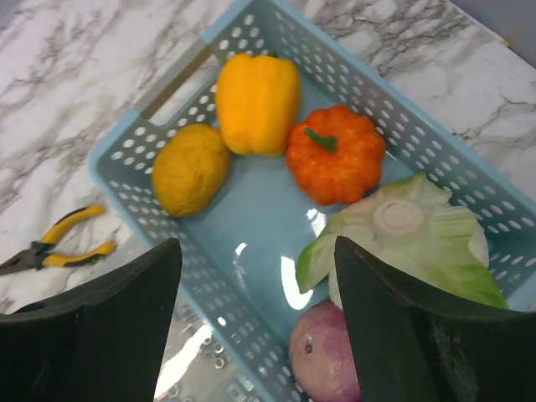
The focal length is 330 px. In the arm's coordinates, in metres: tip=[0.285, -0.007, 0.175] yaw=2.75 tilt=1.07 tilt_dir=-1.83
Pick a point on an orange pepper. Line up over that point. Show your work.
Orange pepper: pixel (336, 151)
Spot straight below the gripper: (299, 253)
Error right in the image ≈ 0.033 m
Error up in the image ≈ 0.078 m
Image right, in the arm's axes = (cos(yaw), sin(yaw)) = (cos(2.75), sin(2.75)) = (-0.924, 0.382)
Image up, in the arm's axes = (-sin(yaw), cos(yaw)) = (-0.382, -0.924)
Move = error right × image right + error up × image up = 0.033 × (-0.924, 0.382) + 0.078 × (-0.382, -0.924) = (-0.060, -0.059) m
New position = tip + move = (0.285, -0.007) + (-0.060, -0.059) = (0.225, -0.066) m
Distance to move = √((-0.060)² + (-0.059)²) = 0.084 m
Lined up before moving (within 0.02 m)? 0.084 ≥ 0.02, so no
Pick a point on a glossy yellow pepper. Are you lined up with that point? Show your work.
Glossy yellow pepper: pixel (257, 88)
Spot straight below the gripper: (299, 253)
Error right in the image ≈ -0.026 m
Error up in the image ≈ 0.131 m
Image right, in the arm's axes = (cos(yaw), sin(yaw)) = (cos(2.75), sin(2.75)) = (-0.924, 0.382)
Image up, in the arm's axes = (-sin(yaw), cos(yaw)) = (-0.382, -0.924)
Move = error right × image right + error up × image up = -0.026 × (-0.924, 0.382) + 0.131 × (-0.382, -0.924) = (-0.026, -0.131) m
New position = tip + move = (0.285, -0.007) + (-0.026, -0.131) = (0.259, -0.138) m
Distance to move = √((-0.026)² + (-0.131)²) = 0.134 m
Lined up (within 0.02 m)? 0.134 ≥ 0.02, so no
